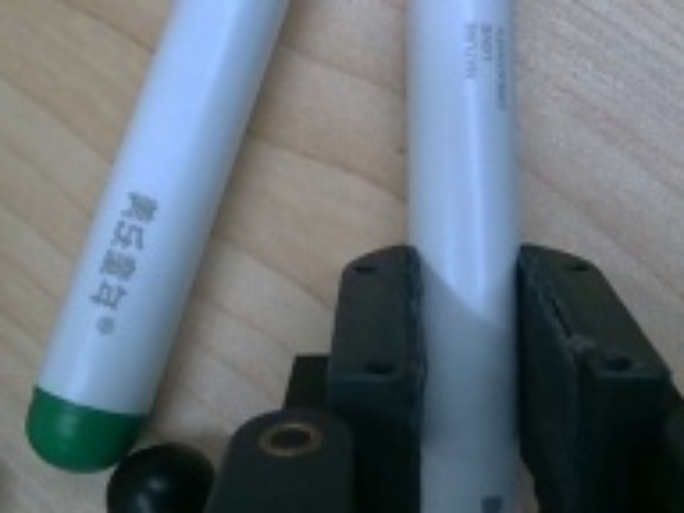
> How far is the orange marker at 461,183 from where the picture was taken? Tell me briefly.
About 8.4 centimetres from the camera.
> How far does the camera sit from the point at 318,73? Answer in a sentence.
Its depth is about 11.6 centimetres.
> Guess how far the point at 226,386 is from the lens. Tell me briefly.
Roughly 11.2 centimetres from the viewpoint.
> How far is the orange marker at 461,183 from the point at 489,258? Tell me briefly.
About 0.9 centimetres.
